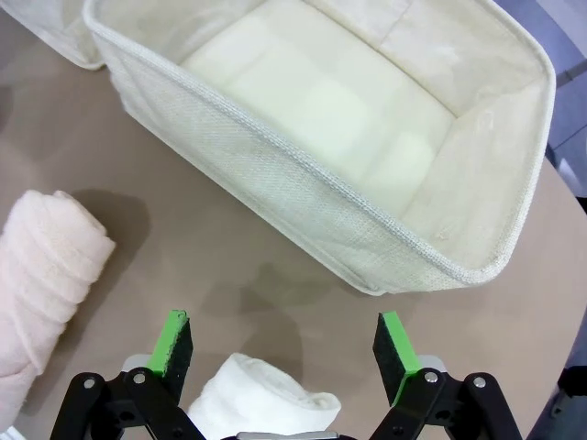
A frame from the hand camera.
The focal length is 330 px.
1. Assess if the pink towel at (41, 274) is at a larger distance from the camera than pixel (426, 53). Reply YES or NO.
NO
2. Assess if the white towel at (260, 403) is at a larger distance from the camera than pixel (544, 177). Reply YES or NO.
NO
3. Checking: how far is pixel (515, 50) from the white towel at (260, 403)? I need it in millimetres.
316 millimetres
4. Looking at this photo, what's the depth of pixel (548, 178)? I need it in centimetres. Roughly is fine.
32 centimetres
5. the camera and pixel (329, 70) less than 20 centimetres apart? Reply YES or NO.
NO
